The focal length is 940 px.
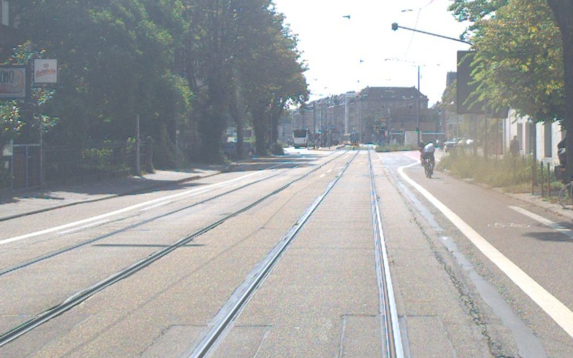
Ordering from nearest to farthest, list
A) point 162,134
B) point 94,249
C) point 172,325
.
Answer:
point 172,325 → point 94,249 → point 162,134

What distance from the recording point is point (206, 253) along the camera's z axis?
13.1 m

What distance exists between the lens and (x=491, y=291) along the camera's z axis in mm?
9446

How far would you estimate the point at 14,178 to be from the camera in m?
29.4

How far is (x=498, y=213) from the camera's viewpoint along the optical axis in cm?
1980

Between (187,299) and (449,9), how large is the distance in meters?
33.3

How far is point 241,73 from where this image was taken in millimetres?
64925

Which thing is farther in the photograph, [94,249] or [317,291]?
[94,249]

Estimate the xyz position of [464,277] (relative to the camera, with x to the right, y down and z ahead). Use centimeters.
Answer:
(200, 105, 1046)

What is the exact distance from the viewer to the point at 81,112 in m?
35.4

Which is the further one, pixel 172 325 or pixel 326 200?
pixel 326 200

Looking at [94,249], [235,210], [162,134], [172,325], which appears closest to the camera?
[172,325]

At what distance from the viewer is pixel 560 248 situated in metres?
13.4

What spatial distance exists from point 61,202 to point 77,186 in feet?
21.4

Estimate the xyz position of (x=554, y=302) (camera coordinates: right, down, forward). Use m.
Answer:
(2.59, 1.14, 8.96)

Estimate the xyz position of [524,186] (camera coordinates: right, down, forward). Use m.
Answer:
(7.25, 0.23, 28.21)

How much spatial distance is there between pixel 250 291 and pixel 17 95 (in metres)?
24.2

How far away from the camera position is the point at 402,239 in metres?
14.7

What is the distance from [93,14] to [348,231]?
2310 centimetres

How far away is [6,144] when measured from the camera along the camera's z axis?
90.9 feet

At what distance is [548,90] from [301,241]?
687 inches

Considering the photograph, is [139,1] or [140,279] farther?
[139,1]

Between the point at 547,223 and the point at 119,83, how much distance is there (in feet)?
74.9
